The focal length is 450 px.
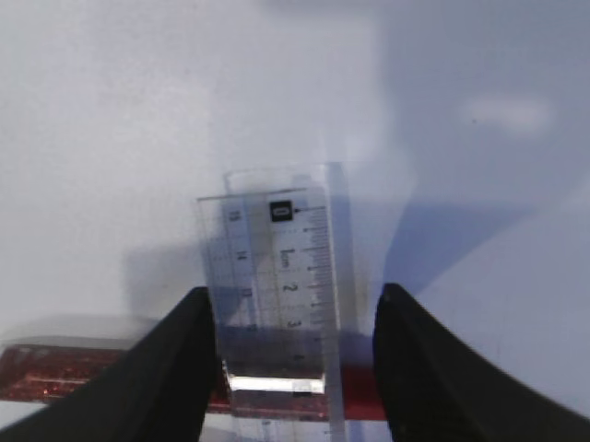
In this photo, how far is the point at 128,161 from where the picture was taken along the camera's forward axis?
113 mm

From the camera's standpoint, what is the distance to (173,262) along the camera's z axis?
122 mm

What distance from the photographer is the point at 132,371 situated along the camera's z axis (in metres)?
0.079

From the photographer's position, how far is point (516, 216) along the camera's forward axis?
0.389 feet

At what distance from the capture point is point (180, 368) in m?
0.088

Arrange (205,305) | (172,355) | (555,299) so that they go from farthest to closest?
(555,299)
(205,305)
(172,355)

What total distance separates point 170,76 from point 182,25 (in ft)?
0.039

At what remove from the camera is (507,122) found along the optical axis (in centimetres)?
11.1

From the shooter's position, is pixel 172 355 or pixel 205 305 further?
pixel 205 305

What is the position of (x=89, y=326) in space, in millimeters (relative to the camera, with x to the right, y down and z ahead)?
(-58, 35, 128)

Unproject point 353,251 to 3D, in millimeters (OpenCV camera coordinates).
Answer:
(15, 13, 121)

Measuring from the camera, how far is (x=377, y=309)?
4.51 inches

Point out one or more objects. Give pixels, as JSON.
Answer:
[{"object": "clear plastic ruler", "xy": [280, 277]}]

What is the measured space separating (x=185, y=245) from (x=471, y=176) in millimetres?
76

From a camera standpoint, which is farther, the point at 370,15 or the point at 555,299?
the point at 555,299

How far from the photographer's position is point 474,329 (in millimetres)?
129

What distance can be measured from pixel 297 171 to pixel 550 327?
85 millimetres

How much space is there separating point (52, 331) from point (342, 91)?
103 mm
